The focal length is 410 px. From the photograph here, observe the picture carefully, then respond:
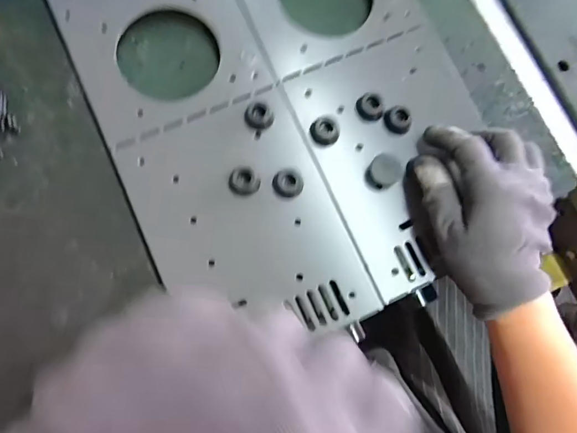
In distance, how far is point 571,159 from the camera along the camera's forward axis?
37.5 cm

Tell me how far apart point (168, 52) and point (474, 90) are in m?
0.28

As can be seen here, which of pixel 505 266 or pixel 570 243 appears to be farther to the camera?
pixel 570 243

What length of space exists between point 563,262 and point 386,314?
0.19 metres

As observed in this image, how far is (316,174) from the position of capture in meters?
0.34

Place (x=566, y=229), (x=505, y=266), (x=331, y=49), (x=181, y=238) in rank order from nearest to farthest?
(x=505, y=266) < (x=181, y=238) < (x=331, y=49) < (x=566, y=229)

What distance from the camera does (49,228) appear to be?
1.096 feet

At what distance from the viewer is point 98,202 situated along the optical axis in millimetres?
338

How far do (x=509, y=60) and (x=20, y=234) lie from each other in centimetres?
45.8

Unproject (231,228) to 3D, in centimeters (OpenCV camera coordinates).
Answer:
(-4.6, 1.0, 33.1)

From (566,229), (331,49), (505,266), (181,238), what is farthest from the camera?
(566,229)

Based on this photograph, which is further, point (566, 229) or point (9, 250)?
point (566, 229)

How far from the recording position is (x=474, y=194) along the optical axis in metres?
0.29

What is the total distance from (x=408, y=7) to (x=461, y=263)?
233 mm

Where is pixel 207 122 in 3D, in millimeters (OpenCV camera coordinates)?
(-68, -79, 343)

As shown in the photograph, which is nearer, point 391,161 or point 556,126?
point 391,161

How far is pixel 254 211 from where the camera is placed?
1.097ft

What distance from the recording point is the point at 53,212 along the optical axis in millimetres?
336

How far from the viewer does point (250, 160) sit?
0.34m

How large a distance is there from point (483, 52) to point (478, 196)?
0.18 meters

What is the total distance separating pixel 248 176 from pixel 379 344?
26.0 centimetres

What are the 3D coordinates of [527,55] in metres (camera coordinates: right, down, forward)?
(0.225, -0.152, 0.388)

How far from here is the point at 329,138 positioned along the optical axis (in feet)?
1.12
